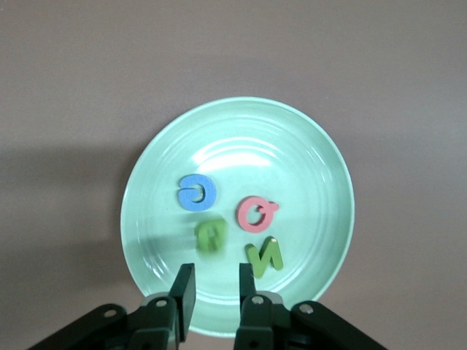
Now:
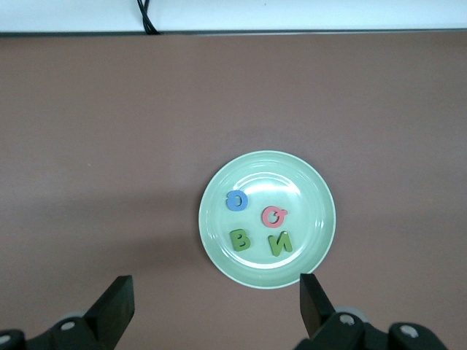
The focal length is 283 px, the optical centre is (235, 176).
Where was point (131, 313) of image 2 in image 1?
on the gripper
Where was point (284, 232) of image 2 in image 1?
[271, 238]
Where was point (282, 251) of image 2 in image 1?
[268, 269]
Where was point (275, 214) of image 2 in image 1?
[259, 209]
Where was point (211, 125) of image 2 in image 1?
[148, 44]
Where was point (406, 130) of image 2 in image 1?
[446, 83]
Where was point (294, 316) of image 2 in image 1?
out of view
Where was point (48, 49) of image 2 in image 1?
out of view
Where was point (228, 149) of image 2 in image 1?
[178, 93]
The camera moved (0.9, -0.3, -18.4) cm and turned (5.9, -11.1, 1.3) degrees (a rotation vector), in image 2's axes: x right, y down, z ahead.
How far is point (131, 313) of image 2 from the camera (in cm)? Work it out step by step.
In image 1: it moves with the camera, so can't triangulate
Estimated depth ≈ 14.5 cm
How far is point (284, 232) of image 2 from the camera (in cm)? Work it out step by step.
In image 1: (271, 238)
Lens distortion: small
Corrected for the turn = (271, 238) rotated by (-5.9, 11.1, -1.3) degrees = (333, 272)
Shift in x = 333 − 284 = 49 px
Pixels from centre = 333 − 235 = 98 px
Depth = (focal length × move right − pixels from centre × move ahead) ÷ shift = (283 × 0.9 − 98 × (-18.4)) ÷ 49 = (254.7 − (-1803.2)) ÷ 49 = 2057.9 ÷ 49 = 42.0 cm
